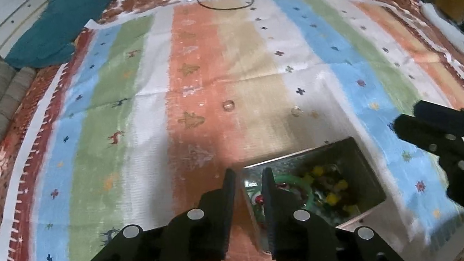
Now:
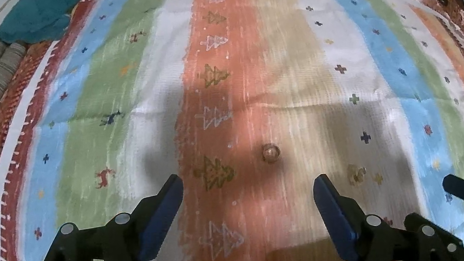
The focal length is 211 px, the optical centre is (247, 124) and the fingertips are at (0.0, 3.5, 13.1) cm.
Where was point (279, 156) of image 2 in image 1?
[234, 107]
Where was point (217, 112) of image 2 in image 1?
[192, 88]
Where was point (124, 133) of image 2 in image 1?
[130, 108]
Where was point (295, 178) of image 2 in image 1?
[246, 118]
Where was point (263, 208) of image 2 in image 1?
[225, 136]
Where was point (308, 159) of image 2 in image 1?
[255, 107]
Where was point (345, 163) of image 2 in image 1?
[284, 107]
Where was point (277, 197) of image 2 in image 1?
[234, 130]
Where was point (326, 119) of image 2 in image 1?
[268, 83]
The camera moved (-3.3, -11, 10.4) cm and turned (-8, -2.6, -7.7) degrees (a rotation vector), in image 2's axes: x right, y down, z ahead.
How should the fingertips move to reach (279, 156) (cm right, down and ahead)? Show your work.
Same point in image 1: (234, 107)
Lens distortion: small
With the camera's turn undone = (234, 107) rotated by (8, 2.6, 7.7) degrees = (248, 76)
Shift in y = 76 - 156 = -80 px
Pixels from centre = 76 - 124 = -48 px
Depth = (focal length · move down - pixels from centre · move ahead) / shift = (211 · (-11) - (-48) · 10.4) / (-80) = (-2321 - (-499.2)) / (-80) = -1821.8 / (-80) = 22.8 cm
Right of the camera = (x - centre x) · depth / focal length = (279 - 247) · 22.8 / 211 = 3.5 cm
Down from the camera = (y - centre y) · depth / focal length = (156 - 124) · 22.8 / 211 = 3.5 cm
Offset = (right, down, depth) - fingertips = (3.5, 3.5, 22.8) - (0.0, 3.5, 13.1) = (3.5, 0.0, 9.7) cm
Between the fingers? no
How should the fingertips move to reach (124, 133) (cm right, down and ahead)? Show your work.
Same point in image 1: (130, 108)
Lens distortion: too large to triangulate
Depth by eye ≈ 22.4 cm
Right of the camera ≈ -15.0 cm
Down from the camera ≈ 1.1 cm
Offset = (right, down, depth) - fingertips = (-15.0, 1.1, 22.4) - (0.0, 3.5, 13.1) = (-15.0, -2.4, 9.3) cm
Between the fingers? no
